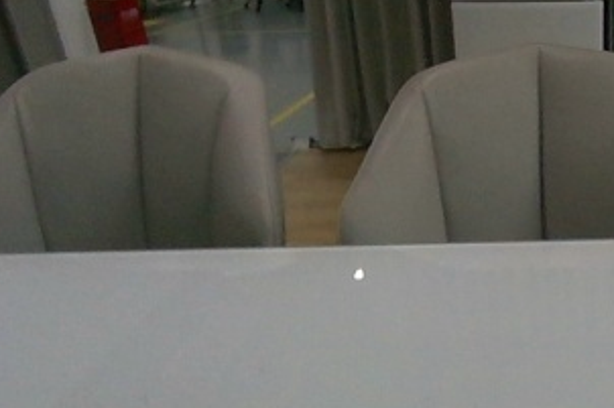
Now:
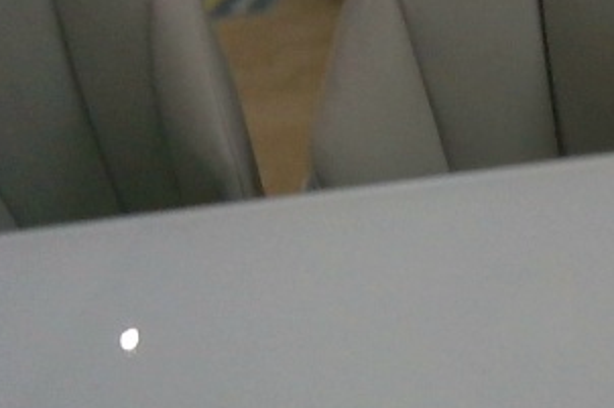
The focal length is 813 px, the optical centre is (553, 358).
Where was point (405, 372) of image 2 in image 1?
[417, 355]
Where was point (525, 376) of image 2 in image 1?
[517, 362]
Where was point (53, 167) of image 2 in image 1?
[100, 224]
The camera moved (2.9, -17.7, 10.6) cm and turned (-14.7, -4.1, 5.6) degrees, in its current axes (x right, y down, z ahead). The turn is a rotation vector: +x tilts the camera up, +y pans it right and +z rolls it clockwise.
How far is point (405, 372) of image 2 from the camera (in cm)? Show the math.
Match in image 1: (417, 355)
Lens distortion: small
With the camera's turn undone = (417, 355) rotated by (14.7, 4.1, -5.6) degrees = (463, 154)
Disparity in y = 154 − 372 = -218 px
Pixels from centre = 154 − 358 = -204 px
Depth = (focal length × move down − pixels from centre × move ahead) / disparity = (813 × (-17.7) − (-204) × 10.6) / (-218) = (-14390.1 − (-2162.4)) / (-218) = -12227.7 / (-218) = 56.1 cm
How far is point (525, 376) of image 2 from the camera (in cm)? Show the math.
Match in image 1: (517, 362)
Lens distortion: small
With the camera's turn undone = (517, 362) rotated by (14.7, 4.1, -5.6) degrees = (565, 150)
Disparity in y = 150 − 376 = -226 px
Pixels from centre = 150 − 358 = -208 px
Depth = (focal length × move down − pixels from centre × move ahead) / disparity = (813 × (-17.7) − (-208) × 10.6) / (-226) = (-14390.1 − (-2204.8)) / (-226) = -12185.3 / (-226) = 53.9 cm
